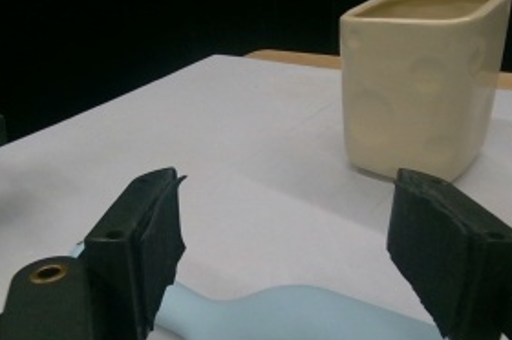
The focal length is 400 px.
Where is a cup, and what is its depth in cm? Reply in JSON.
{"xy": [423, 35], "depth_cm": 20.3}
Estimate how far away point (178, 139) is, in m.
0.38
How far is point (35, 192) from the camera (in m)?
0.34
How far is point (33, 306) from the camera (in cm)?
6.2
